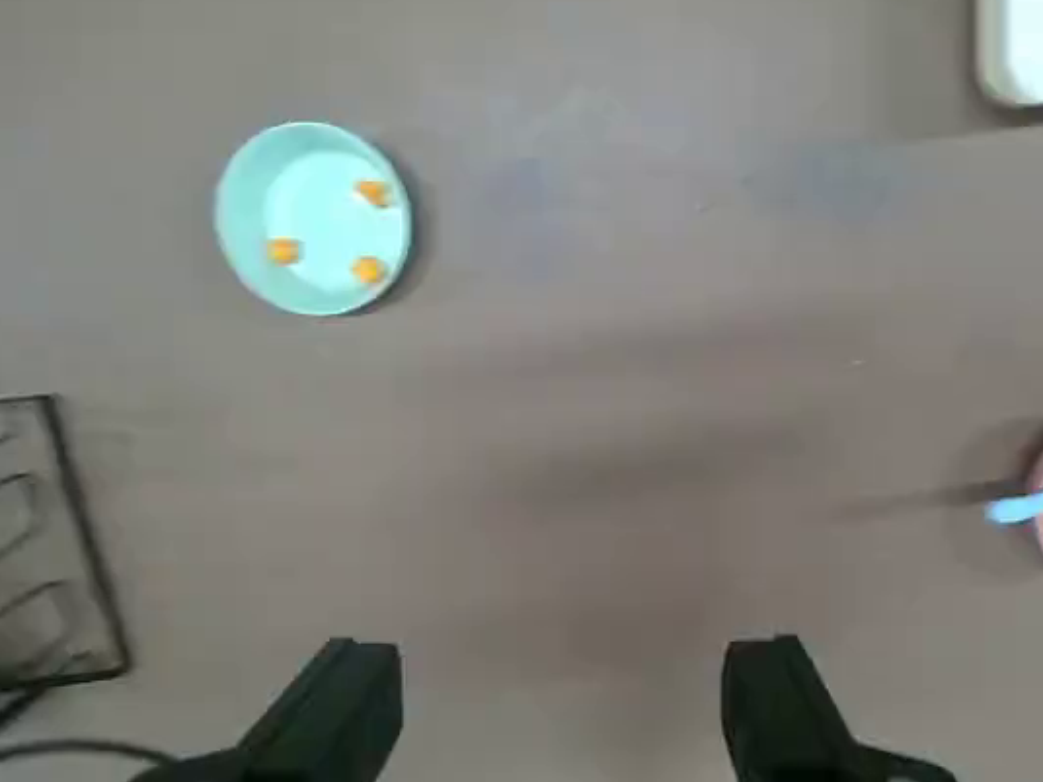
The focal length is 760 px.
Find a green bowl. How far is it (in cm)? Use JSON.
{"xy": [250, 236], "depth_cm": 49.8}
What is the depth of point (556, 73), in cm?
50.1
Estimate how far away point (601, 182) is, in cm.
51.8
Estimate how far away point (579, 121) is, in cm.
50.8
